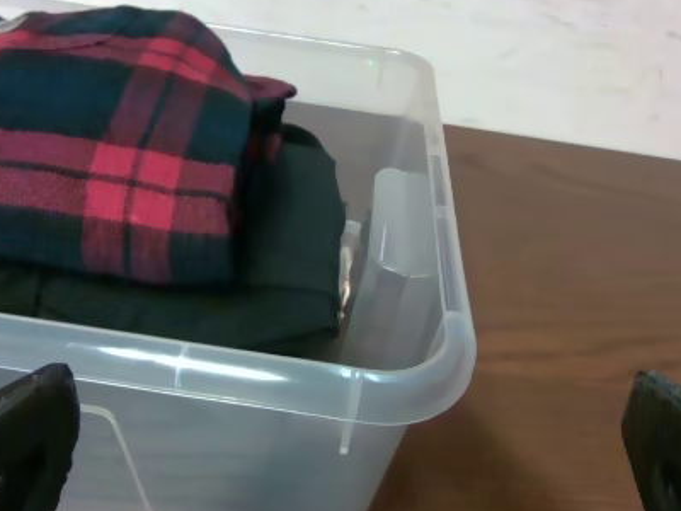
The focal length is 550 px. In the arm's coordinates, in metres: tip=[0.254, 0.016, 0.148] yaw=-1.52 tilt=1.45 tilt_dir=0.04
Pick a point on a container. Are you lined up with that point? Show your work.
Container: at (228, 433)
Going straight down, the gripper lands: below the image
Gap right in the image: about -0.031 m
Gap up in the image: about 0.042 m
Image right, in the arm's axes = (cos(yaw), sin(yaw)) = (cos(-1.52), sin(-1.52)) = (0.051, -0.999)
Image up, in the arm's axes = (-sin(yaw), cos(yaw)) = (0.999, 0.051)
Move = gap right * image right + gap up * image up = -0.031 * (0.051, -0.999) + 0.042 * (0.999, 0.051) = (0.040, 0.033) m
Goal = tip + move = (0.254, 0.016) + (0.040, 0.033) = (0.294, 0.049) m
Distance to move = sqrt(0.040^2 + 0.033^2) = 0.052 m
Lined up (within 0.02 m)? 0.052 >= 0.02, so no
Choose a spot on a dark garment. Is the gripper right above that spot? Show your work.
Dark garment: at (271, 315)
Going straight down, the gripper lands: below the image
Gap right in the image: about -0.025 m
Gap up in the image: about 0.091 m
Image right, in the arm's axes = (cos(yaw), sin(yaw)) = (cos(-1.52), sin(-1.52)) = (0.051, -0.999)
Image up, in the arm's axes = (-sin(yaw), cos(yaw)) = (0.999, 0.051)
Move = gap right * image right + gap up * image up = -0.025 * (0.051, -0.999) + 0.091 * (0.999, 0.051) = (0.090, 0.030) m
Goal = tip + move = (0.254, 0.016) + (0.090, 0.030) = (0.344, 0.046) m
Distance to move = sqrt(0.090^2 + 0.030^2) = 0.095 m
Lined up (within 0.02 m)? 0.095 >= 0.02, so no
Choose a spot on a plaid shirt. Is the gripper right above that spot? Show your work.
Plaid shirt: at (55, 147)
Going straight down, the gripper lands: below the image
Gap right in the image: about -0.100 m
Gap up in the image: about 0.105 m
Image right, in the arm's axes = (cos(yaw), sin(yaw)) = (cos(-1.52), sin(-1.52)) = (0.051, -0.999)
Image up, in the arm's axes = (-sin(yaw), cos(yaw)) = (0.999, 0.051)
Move = gap right * image right + gap up * image up = -0.100 * (0.051, -0.999) + 0.105 * (0.999, 0.051) = (0.100, 0.105) m
Goal = tip + move = (0.254, 0.016) + (0.100, 0.105) = (0.354, 0.121) m
Distance to move = sqrt(0.100^2 + 0.105^2) = 0.145 m
Lined up (within 0.02 m)? 0.145 >= 0.02, so no
